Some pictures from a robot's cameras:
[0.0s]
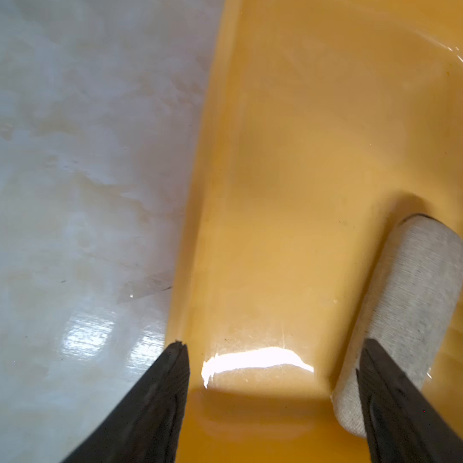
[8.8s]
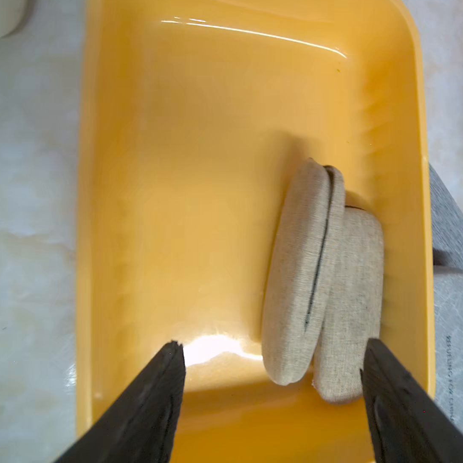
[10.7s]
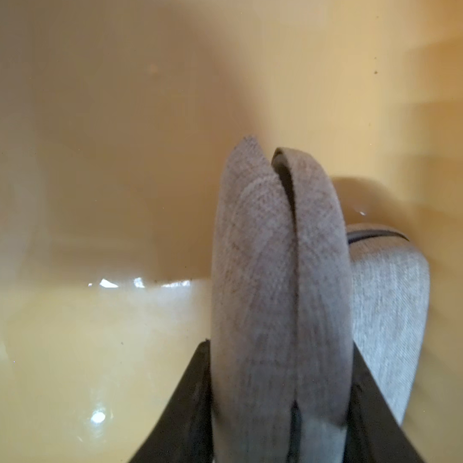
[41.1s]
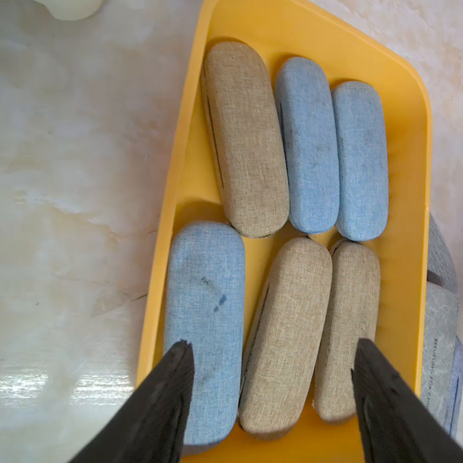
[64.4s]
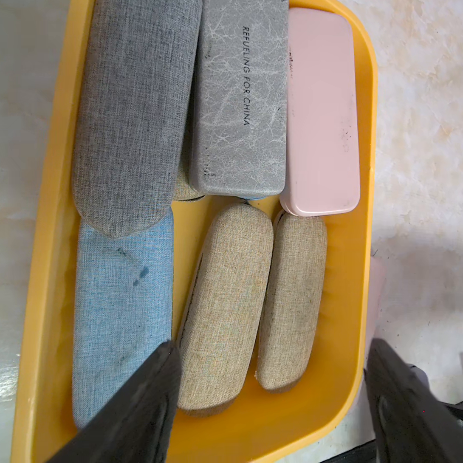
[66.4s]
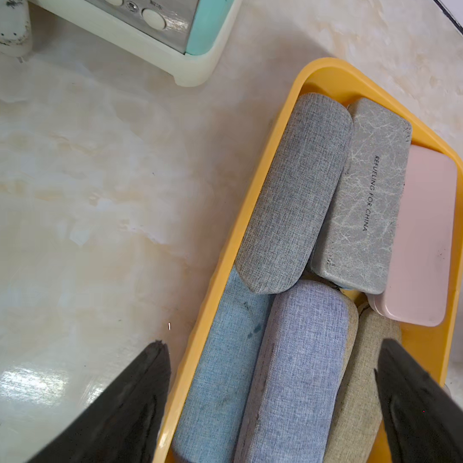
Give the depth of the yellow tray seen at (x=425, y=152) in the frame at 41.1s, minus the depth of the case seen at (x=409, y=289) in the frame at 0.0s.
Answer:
3.3 inches
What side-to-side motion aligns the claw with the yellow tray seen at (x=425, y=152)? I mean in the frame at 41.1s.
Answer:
right by 6.2 inches
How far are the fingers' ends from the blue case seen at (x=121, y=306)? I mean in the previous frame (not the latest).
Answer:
about 5.2 inches
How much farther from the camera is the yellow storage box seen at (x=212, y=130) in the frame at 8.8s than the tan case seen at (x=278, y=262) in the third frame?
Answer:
7.3 inches
